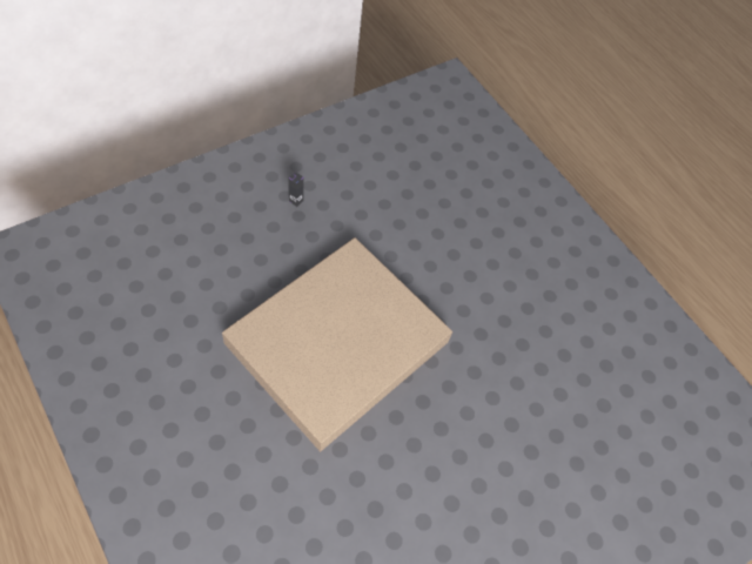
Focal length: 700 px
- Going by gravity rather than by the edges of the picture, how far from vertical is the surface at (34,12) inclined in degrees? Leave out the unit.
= 0
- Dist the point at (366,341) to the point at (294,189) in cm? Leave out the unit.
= 28.0
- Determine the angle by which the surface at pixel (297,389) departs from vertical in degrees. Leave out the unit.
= 90
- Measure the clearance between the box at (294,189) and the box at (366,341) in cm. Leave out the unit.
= 12.0
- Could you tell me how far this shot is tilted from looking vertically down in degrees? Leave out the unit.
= 31
